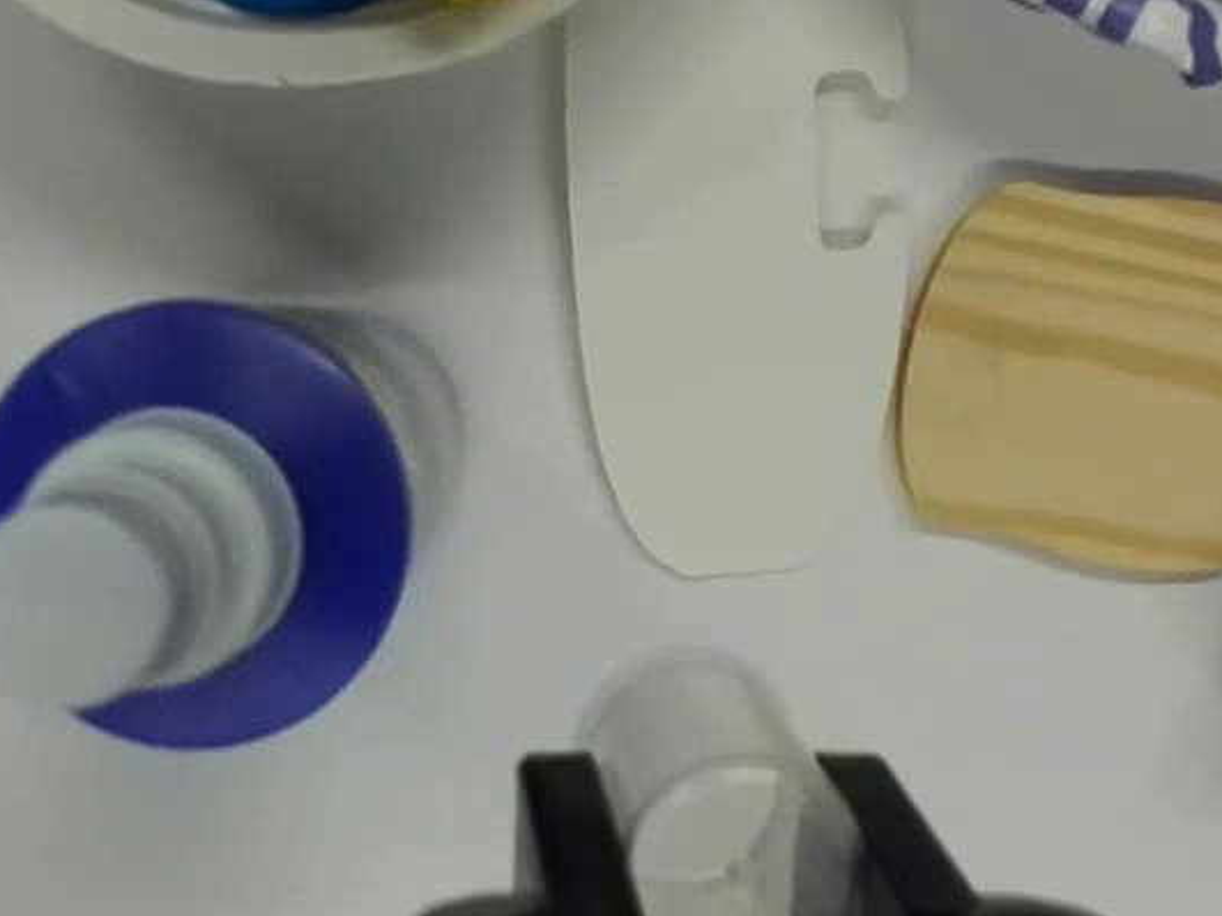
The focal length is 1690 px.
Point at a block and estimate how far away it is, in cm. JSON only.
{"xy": [1105, 380], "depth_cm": 30.7}
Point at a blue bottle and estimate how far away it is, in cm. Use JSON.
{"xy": [348, 542], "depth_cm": 19.0}
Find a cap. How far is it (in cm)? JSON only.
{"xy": [721, 841], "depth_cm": 15.7}
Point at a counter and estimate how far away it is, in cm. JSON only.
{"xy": [125, 889], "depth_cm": 34.8}
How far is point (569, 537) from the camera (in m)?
0.33
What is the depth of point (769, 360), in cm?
31.3
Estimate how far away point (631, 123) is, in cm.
30.4
